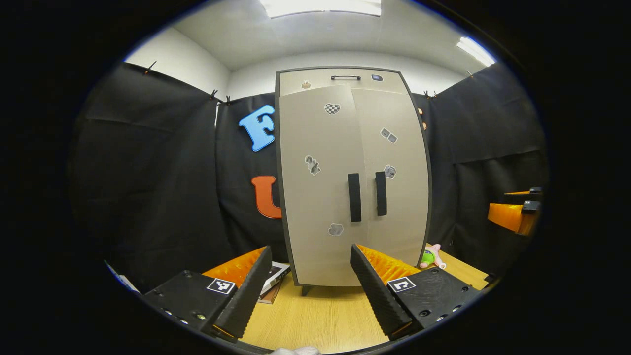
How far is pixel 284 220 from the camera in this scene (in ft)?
1.43

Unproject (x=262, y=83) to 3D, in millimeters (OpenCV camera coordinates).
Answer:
(-553, -1180, 1339)

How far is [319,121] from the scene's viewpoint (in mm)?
410

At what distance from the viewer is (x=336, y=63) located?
135.0cm

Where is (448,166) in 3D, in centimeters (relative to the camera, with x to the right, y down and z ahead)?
(95.8, -10.0, 81.4)

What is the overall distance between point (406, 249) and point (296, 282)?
40.3 centimetres

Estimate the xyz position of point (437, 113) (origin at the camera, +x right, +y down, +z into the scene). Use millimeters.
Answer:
(912, -552, 798)

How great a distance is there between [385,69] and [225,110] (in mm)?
1074

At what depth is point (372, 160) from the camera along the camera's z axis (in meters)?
0.40

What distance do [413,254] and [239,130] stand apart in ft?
4.01

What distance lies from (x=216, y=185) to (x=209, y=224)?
11.45 inches

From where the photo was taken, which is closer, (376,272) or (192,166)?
(376,272)

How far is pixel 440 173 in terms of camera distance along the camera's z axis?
824 millimetres

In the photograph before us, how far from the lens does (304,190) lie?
1.380 ft

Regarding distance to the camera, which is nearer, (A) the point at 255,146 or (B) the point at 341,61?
(A) the point at 255,146

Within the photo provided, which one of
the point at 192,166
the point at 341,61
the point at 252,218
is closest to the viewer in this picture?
the point at 192,166

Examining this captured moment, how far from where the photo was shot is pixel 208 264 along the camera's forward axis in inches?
25.33

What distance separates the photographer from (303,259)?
42.9cm

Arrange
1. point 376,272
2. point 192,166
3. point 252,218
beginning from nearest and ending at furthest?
point 376,272
point 192,166
point 252,218

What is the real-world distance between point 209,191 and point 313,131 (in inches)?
30.43

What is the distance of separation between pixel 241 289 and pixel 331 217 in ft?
1.18

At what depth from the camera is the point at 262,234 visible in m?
0.94

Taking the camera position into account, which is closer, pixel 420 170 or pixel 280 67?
pixel 420 170
